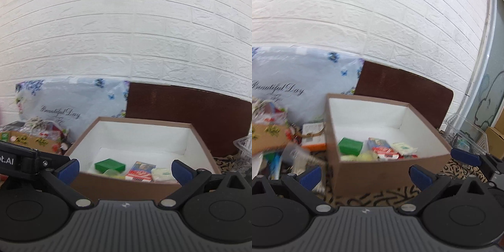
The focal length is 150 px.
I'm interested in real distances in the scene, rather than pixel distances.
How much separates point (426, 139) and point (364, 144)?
199 millimetres

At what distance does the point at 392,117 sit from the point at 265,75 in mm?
451

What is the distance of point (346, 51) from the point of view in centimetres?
39.0

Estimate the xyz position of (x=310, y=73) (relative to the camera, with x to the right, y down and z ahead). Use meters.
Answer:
(-0.183, -0.149, 0.351)

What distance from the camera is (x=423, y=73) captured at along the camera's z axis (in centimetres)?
55.8

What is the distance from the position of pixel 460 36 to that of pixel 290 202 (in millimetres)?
816

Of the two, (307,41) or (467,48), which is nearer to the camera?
(307,41)

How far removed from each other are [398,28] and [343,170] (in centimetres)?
46.7

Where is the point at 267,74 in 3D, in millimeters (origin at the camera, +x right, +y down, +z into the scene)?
(-298, -147, 290)

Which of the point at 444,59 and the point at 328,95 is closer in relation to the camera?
the point at 328,95

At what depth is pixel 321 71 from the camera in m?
0.36

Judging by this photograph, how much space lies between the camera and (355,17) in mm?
339

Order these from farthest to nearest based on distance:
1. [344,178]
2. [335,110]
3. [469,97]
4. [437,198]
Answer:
[469,97] → [335,110] → [344,178] → [437,198]

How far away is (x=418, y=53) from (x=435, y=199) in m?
0.55

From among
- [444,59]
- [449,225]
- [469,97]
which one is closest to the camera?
[449,225]

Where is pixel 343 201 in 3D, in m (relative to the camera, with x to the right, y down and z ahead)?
(-0.070, 0.156, 0.264)

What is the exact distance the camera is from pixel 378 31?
39.2cm

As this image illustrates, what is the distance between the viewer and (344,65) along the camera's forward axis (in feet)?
1.25

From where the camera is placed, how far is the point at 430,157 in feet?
0.96

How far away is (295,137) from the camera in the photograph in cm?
33.3

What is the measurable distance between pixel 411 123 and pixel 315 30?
0.44 meters

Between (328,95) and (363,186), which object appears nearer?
(363,186)

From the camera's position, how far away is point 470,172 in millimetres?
490
